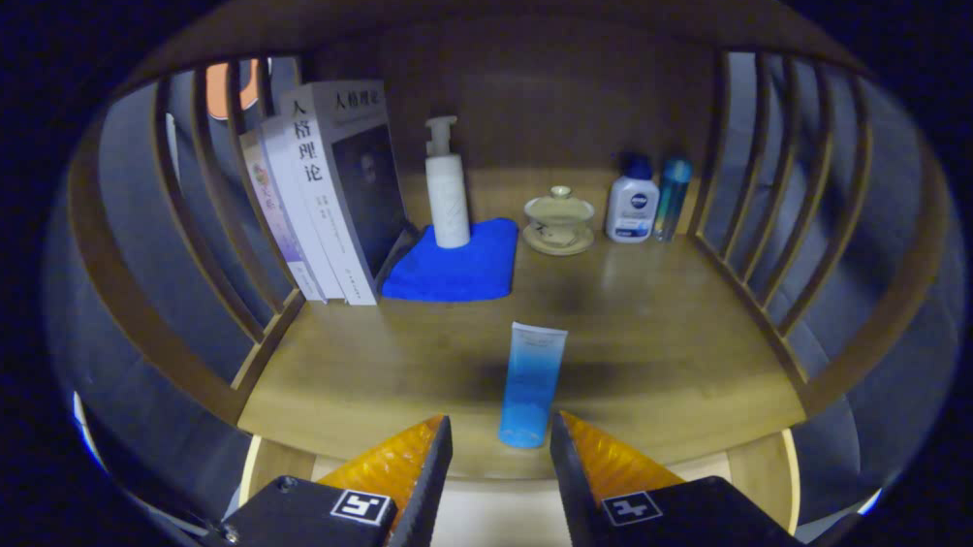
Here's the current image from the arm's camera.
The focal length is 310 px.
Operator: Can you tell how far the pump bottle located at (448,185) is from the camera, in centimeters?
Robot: roughly 32.2 cm
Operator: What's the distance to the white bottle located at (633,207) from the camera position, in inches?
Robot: roughly 13.8 in
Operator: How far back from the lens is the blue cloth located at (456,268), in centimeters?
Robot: roughly 32.5 cm
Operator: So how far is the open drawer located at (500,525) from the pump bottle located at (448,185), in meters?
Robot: roughly 0.373 m
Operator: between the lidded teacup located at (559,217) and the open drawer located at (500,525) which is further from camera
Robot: the lidded teacup
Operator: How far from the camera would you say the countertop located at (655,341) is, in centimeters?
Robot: roughly 25.8 cm
